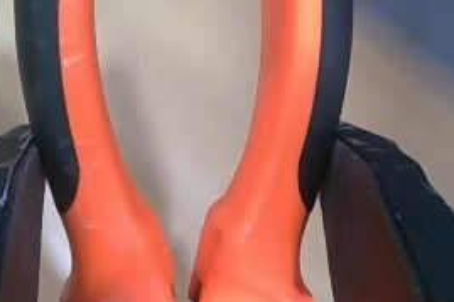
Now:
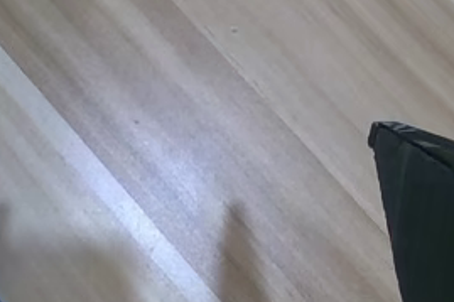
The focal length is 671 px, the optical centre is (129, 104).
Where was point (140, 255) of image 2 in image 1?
out of view
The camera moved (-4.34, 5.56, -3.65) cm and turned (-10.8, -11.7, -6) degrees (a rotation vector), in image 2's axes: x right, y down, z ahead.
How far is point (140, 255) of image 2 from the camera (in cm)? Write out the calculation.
In image 1: out of view, so can't triangulate
Depth by eye ≈ 21.7 cm
